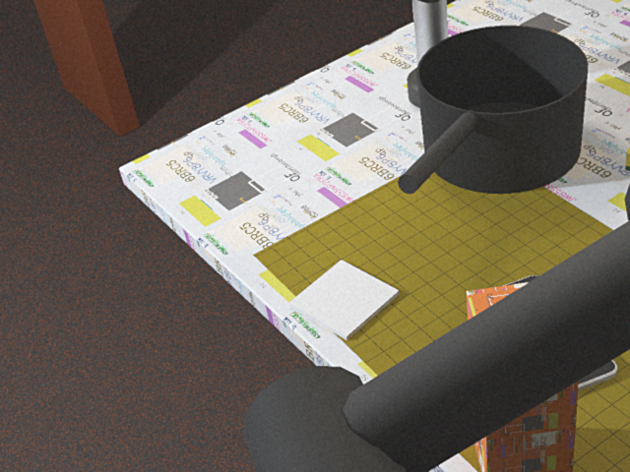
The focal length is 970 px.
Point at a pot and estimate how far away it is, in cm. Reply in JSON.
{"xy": [500, 86], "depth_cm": 127.6}
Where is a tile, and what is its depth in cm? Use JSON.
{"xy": [344, 299], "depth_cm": 104.3}
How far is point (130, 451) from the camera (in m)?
1.85
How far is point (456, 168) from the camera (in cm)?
115.5
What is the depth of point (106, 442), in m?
1.88
